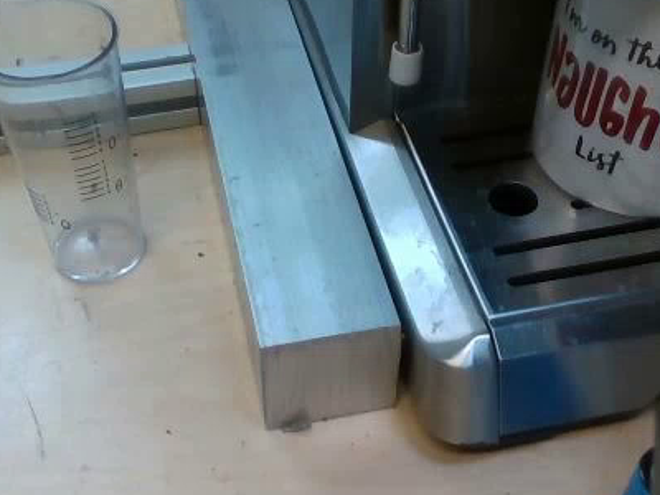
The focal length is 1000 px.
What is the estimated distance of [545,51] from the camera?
0.406 meters

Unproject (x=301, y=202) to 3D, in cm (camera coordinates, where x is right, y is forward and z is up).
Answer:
(-1.1, 39.0, 1.8)

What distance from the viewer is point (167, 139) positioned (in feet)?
1.619

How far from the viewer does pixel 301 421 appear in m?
0.378

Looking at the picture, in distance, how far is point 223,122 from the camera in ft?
1.390

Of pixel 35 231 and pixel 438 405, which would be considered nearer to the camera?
pixel 438 405

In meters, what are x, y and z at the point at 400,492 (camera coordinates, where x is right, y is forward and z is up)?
(0.025, 0.361, -0.088)

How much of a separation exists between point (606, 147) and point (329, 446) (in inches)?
5.82

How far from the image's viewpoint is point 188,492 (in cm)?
36.1

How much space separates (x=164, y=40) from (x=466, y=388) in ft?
0.971

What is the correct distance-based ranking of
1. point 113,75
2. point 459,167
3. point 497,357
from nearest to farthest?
point 497,357 → point 113,75 → point 459,167

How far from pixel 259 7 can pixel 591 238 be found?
0.205 m

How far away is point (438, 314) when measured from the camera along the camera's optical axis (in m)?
0.348

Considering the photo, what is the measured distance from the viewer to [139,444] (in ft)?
1.228

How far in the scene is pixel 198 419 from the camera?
1.253 feet

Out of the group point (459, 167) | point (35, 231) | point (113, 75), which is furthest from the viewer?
point (35, 231)

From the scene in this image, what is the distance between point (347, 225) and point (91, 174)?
100mm

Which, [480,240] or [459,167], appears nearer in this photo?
[480,240]

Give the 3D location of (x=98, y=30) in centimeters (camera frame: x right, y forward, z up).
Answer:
(-8.7, 37.2, 8.1)

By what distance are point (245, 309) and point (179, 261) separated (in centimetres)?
6.8

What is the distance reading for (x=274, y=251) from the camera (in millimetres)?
372

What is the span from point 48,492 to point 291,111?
183 mm

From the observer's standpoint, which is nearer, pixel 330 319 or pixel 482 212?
pixel 330 319
